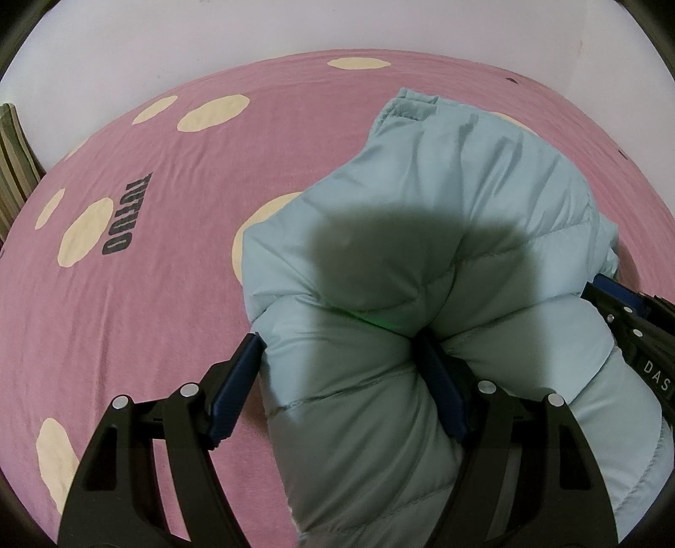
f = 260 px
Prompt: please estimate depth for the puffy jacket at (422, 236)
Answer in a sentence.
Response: I'd estimate 8.1 centimeters.

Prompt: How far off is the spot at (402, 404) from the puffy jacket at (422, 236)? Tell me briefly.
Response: Around 5.6 centimeters.

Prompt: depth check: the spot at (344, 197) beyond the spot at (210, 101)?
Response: no

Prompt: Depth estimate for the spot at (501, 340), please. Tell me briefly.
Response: Around 7.9 centimeters.

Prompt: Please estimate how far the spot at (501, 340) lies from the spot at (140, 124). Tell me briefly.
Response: 54.2 centimeters or so.

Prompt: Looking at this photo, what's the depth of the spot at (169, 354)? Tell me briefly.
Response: Maybe 11.4 centimeters.

